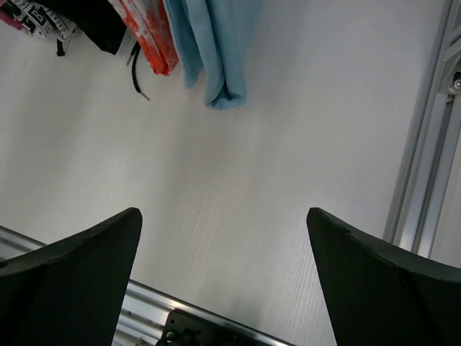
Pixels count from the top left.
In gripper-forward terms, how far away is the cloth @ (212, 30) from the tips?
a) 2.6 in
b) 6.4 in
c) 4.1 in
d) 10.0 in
b)
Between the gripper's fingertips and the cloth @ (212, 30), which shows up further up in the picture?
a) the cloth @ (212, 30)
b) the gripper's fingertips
a)
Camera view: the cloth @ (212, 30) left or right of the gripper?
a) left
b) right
a)
